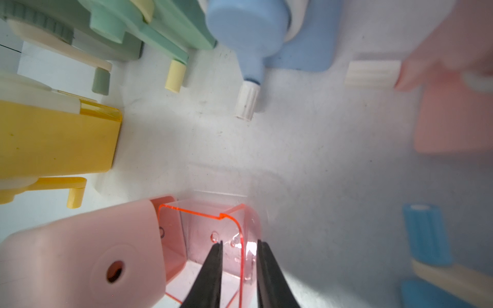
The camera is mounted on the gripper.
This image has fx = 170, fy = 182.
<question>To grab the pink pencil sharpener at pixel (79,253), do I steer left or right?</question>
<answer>Left</answer>
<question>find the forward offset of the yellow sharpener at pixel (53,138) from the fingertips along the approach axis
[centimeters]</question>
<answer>5.6 centimeters</answer>
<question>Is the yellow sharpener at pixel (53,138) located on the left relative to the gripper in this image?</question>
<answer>Yes</answer>
